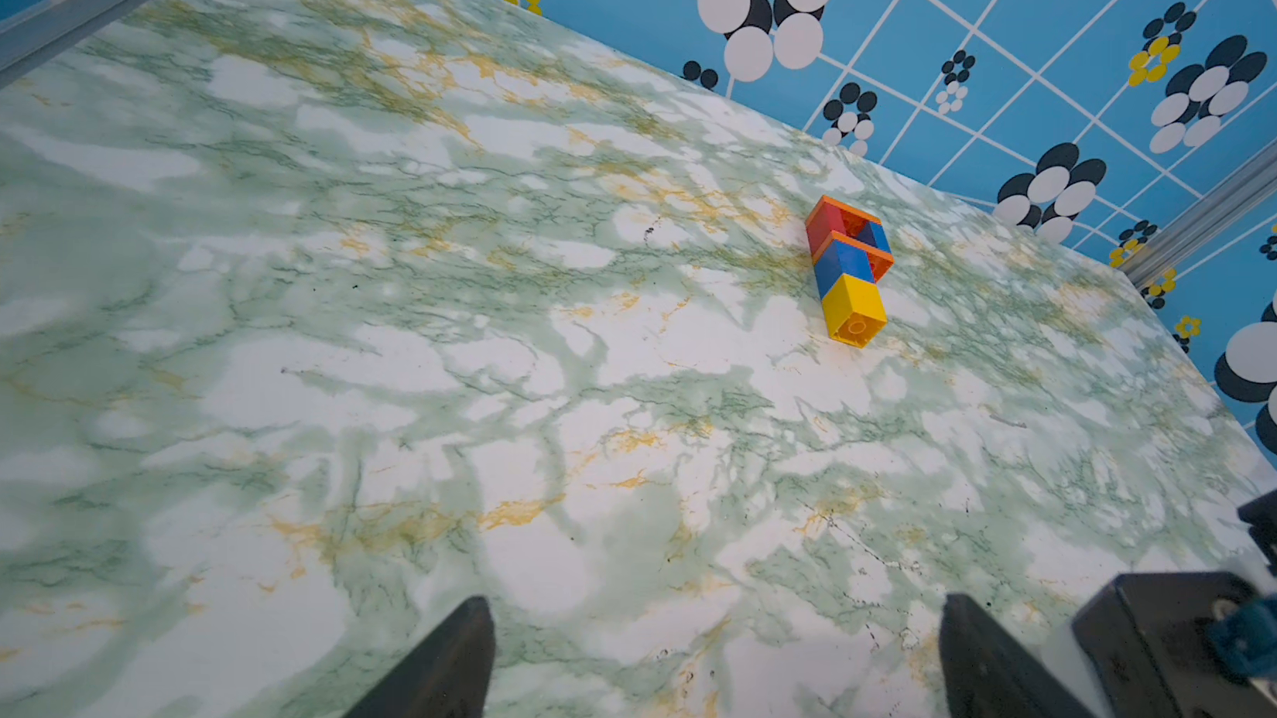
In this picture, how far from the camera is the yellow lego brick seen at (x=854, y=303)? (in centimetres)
39.2
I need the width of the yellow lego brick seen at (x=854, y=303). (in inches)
2.1
